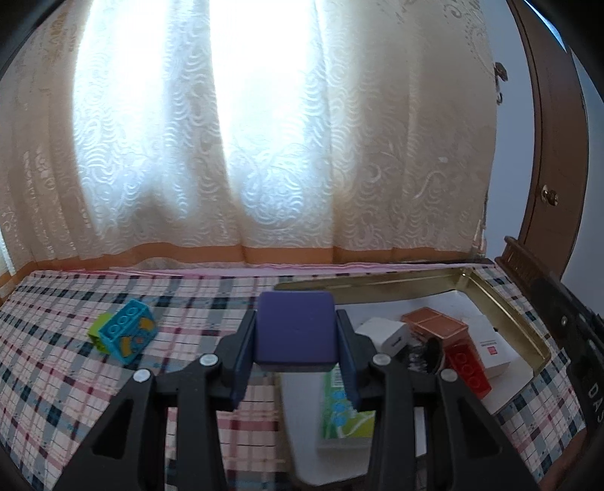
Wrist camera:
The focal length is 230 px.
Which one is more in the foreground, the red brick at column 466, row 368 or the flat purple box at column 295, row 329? the flat purple box
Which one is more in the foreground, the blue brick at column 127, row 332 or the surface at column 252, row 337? the surface at column 252, row 337
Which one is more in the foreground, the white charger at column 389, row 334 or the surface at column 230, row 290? the white charger at column 389, row 334
